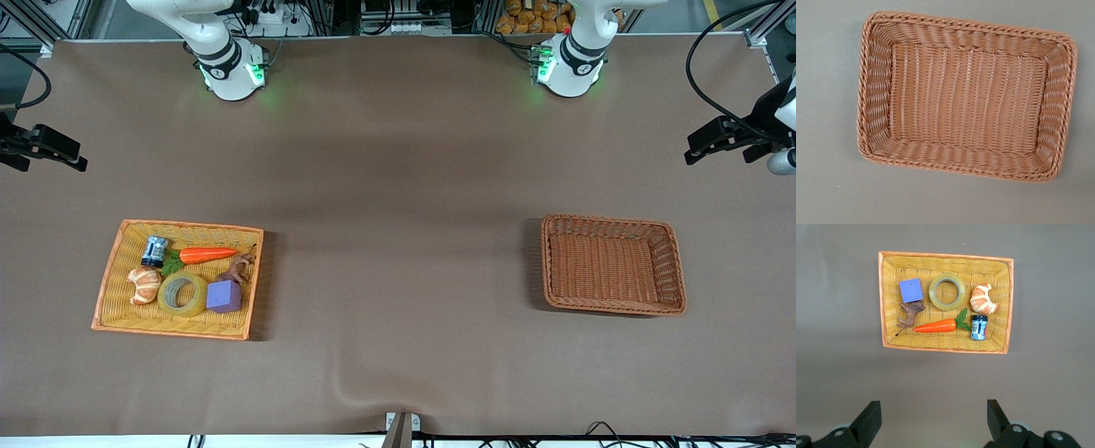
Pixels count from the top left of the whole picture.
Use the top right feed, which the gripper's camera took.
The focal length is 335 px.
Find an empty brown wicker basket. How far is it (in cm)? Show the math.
Pixel: (960, 165)
Endpoints: (859, 84), (1070, 110)
Apparent span = sqrt((1070 - 859)^2 + (110 - 84)^2) = 213 px
Actual span: about 34.4 cm
Distance = focal length * actual span / apparent span = 335 * 34.4 / 213 = 54.1 cm
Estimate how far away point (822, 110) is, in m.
0.61
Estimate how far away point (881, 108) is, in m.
0.58
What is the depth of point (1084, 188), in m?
0.63
